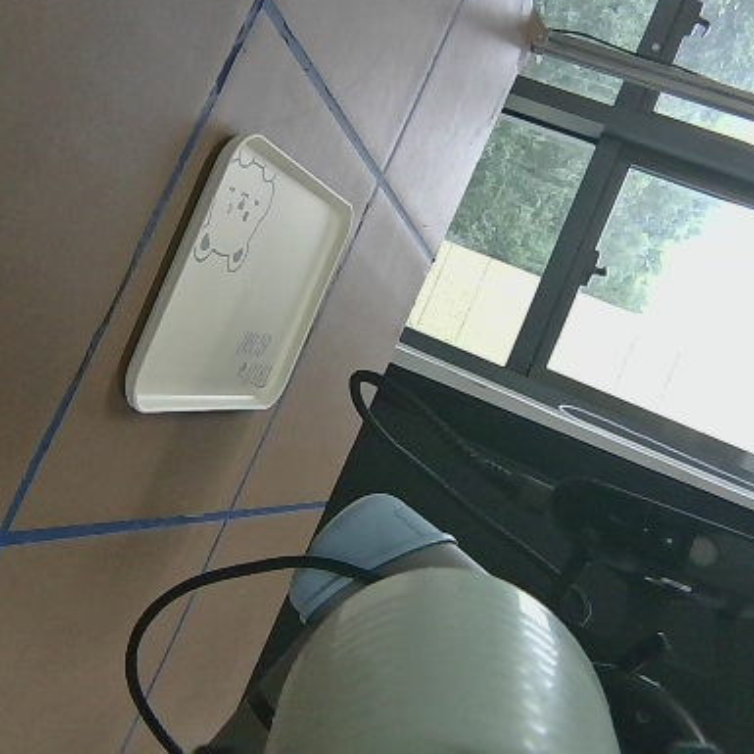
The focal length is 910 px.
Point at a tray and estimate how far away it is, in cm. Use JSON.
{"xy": [263, 243], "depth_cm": 77.3}
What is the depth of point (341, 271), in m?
0.994
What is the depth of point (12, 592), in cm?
61.0
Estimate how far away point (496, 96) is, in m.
1.361
